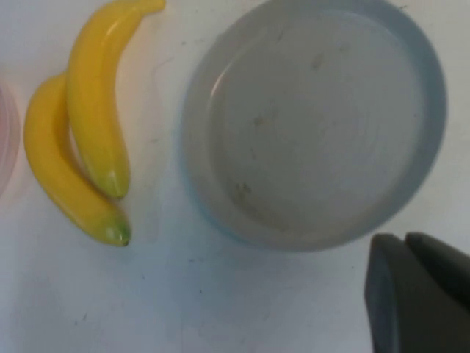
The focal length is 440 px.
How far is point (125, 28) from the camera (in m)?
0.394
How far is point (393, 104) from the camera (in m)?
0.293
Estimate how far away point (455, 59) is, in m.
0.281
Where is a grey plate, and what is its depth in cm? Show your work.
Position in the image: (316, 118)
Edges: (181, 125), (444, 125)
Apparent size = 444 - 181 = 263 px
Real size: about 19.3 cm
Depth = focal length * real size / apparent size = 440 * 19.3 / 263 = 32.3 cm
